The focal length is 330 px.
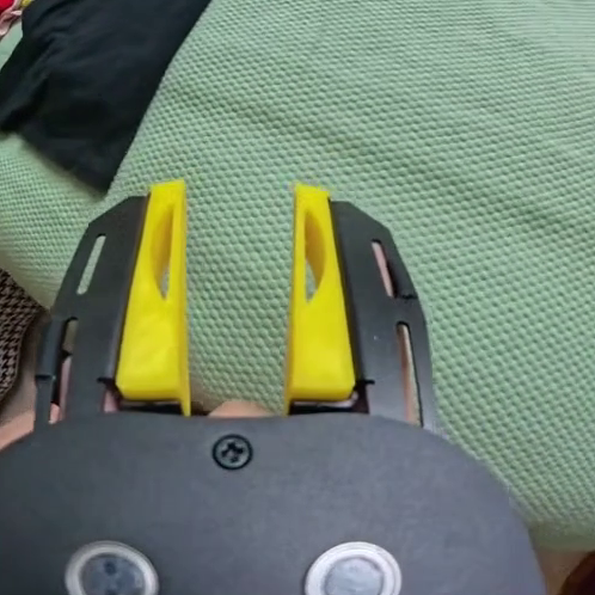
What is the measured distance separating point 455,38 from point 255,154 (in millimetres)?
192

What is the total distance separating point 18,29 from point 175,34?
0.329 m

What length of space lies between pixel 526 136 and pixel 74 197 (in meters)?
0.374

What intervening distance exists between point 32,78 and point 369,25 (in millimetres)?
354

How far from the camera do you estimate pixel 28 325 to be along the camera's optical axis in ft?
2.261

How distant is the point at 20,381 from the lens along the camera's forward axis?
706 mm

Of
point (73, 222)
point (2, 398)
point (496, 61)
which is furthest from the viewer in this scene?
point (2, 398)

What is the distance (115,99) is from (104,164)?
5.9cm

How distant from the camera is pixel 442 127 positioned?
0.199 metres

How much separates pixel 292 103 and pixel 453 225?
142 millimetres

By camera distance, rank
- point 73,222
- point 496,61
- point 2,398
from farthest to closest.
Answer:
point 2,398
point 73,222
point 496,61

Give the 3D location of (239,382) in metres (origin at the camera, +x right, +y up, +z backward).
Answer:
(-0.036, -0.056, -0.216)

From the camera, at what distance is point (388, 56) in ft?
0.668

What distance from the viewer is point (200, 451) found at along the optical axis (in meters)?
0.052

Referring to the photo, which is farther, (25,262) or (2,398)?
(2,398)

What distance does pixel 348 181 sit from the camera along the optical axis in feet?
0.687

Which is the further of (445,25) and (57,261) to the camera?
(57,261)

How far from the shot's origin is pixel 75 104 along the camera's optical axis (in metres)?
0.222

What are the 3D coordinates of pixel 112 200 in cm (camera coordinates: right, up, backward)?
(-15.3, 7.5, -23.9)

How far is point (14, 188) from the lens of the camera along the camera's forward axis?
25.3 centimetres

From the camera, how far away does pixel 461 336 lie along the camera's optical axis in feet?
0.649

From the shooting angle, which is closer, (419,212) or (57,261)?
(419,212)

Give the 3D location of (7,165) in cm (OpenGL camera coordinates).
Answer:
(-31.9, 12.4, -25.4)
